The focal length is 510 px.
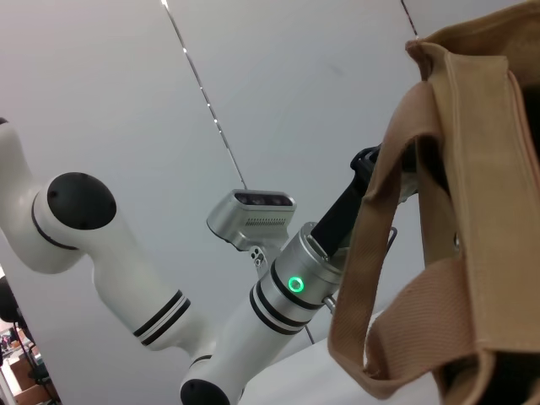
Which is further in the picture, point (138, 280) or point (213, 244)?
point (213, 244)

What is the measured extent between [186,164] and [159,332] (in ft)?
1.318

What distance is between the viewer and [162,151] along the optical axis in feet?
2.747

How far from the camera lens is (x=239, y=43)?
34.22 inches

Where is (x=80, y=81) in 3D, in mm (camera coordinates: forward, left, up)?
(815, 308, 194)

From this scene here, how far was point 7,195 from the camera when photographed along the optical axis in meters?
0.484

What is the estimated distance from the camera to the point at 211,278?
84.9 centimetres

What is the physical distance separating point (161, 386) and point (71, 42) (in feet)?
1.872

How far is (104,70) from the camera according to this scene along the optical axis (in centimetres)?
82.2

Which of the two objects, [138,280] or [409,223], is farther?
[409,223]

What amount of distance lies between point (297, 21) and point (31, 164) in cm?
49.5

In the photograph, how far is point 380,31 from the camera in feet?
3.014

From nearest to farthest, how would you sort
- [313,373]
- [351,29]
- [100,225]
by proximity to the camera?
[100,225] → [313,373] → [351,29]

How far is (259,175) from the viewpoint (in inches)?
34.34

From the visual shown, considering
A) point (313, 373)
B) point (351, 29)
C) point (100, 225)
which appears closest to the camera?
point (100, 225)

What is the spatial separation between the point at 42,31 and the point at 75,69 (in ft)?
0.246

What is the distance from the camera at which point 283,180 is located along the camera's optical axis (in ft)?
2.891

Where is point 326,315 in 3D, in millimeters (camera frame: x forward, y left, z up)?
(911, -90, -200)

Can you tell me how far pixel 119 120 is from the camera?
2.706 feet

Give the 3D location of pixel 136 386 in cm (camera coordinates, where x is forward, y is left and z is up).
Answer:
(83.2, 22.5, -29.5)

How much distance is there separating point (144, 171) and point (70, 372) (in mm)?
337

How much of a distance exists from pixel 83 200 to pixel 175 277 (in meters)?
0.384
